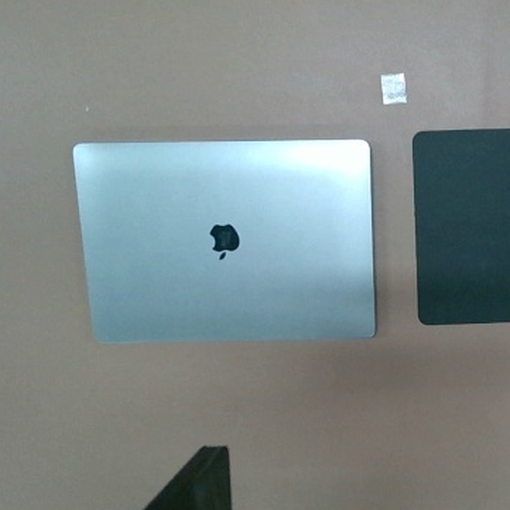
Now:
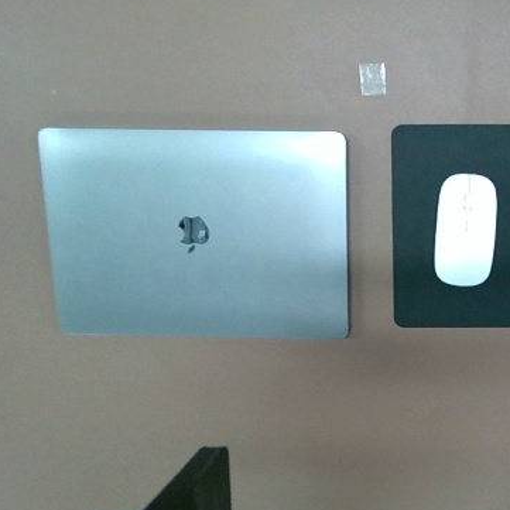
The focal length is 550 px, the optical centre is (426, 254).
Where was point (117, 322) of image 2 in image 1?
[150, 330]
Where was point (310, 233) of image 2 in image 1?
[336, 238]
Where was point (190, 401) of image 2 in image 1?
[221, 405]
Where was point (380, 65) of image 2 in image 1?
[400, 75]
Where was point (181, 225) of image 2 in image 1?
[212, 233]
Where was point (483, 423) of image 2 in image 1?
[506, 415]
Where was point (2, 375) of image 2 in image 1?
[37, 384]
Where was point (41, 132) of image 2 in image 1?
[76, 147]
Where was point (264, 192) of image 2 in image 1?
[292, 200]
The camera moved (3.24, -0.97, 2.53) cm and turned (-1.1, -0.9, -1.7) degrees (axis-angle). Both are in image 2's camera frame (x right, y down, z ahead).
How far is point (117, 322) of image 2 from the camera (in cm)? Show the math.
Match in image 1: (150, 330)
Lens distortion: small
Corrected for the turn = (150, 330) rotated by (1.1, 0.9, 1.7) degrees = (159, 311)
Shift in x = 159 - 117 = 42 px
Pixels from centre = 159 - 426 = -267 px
Depth = (focal length × move right - pixels from centre × move ahead) / shift = (550 × 3.24 - (-267) × 2.53) / 42 = (1782 - (-675.51)) / 42 = 2457.51 / 42 = 58.5 cm
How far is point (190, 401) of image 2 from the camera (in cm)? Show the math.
Match in image 1: (221, 405)
Lens distortion: small
Corrected for the turn = (221, 405) rotated by (1.1, 0.9, 1.7) degrees = (228, 387)
Shift in x = 228 - 190 = 38 px
Pixels from centre = 228 - 426 = -198 px
Depth = (focal length × move right - pixels from centre × move ahead) / shift = (550 × 3.24 - (-198) × 2.53) / 38 = (1782 - (-500.94)) / 38 = 2282.94 / 38 = 60.1 cm
